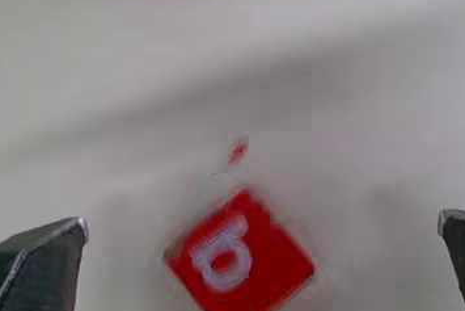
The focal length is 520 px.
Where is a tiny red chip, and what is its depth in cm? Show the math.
Position in the image: (237, 263)
Edge pixels: (205, 220), (275, 309)
Span in the image = √((275 − 205)² + (309 − 220)²) = 113 px
True span ≈ 2.9 cm
Distance = focal length × true span / span in the image = 520 × 2.9 / 113 = 13.3 cm
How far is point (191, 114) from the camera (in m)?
0.15
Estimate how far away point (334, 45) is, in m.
0.16
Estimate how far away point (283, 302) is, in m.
0.13
